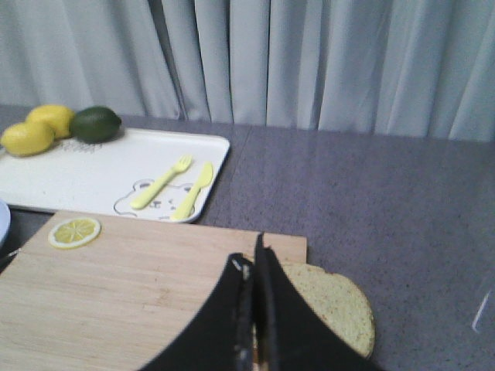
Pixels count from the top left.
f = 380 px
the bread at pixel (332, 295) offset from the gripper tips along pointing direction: 21.5 centimetres
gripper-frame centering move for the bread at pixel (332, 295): Right: 8.2 centimetres and down: 17.1 centimetres
